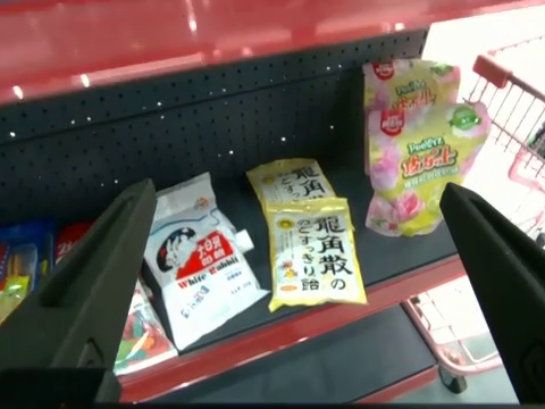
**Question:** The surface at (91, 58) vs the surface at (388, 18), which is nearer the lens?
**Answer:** the surface at (91, 58)

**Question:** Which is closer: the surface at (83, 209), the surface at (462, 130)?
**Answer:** the surface at (462, 130)

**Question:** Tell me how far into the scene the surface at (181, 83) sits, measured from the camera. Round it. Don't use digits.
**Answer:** fifty-three centimetres

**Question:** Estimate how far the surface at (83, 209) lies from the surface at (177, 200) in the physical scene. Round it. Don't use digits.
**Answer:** seventeen centimetres

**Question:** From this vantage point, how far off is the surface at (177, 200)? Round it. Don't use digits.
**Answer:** fifty-six centimetres

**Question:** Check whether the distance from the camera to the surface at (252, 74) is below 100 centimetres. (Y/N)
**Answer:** Y

